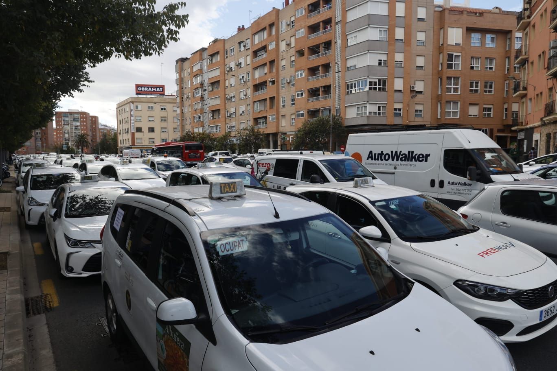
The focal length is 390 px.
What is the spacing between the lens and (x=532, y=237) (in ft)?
18.2

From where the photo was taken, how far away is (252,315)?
225 cm

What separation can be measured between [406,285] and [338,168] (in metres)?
7.29

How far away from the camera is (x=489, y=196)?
6.27 metres

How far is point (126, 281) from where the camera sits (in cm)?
336

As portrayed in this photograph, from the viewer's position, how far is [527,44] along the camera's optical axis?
117 feet

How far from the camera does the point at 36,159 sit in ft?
108

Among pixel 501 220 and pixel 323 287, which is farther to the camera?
pixel 501 220

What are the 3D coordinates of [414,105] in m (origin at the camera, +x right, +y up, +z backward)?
(14.49, 8.49, -41.19)

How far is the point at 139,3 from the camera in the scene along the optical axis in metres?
7.76

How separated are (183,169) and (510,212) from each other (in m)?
7.84

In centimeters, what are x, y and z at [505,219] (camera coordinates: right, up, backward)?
(349, -53, -594)

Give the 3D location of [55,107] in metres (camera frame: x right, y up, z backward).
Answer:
(-11.66, 4.11, -20.23)

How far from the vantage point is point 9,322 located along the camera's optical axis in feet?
14.6

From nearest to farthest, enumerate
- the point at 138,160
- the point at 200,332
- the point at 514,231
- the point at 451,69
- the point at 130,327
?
the point at 200,332, the point at 130,327, the point at 514,231, the point at 138,160, the point at 451,69

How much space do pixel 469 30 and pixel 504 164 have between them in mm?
38790

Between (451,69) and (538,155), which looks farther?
(451,69)

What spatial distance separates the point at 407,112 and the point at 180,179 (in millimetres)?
35352

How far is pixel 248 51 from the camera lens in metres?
57.1

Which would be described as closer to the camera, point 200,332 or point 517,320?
point 200,332

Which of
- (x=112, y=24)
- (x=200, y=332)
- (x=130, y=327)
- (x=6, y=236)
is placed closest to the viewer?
(x=200, y=332)

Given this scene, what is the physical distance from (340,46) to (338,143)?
10513 mm

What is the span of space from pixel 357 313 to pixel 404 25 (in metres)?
43.2
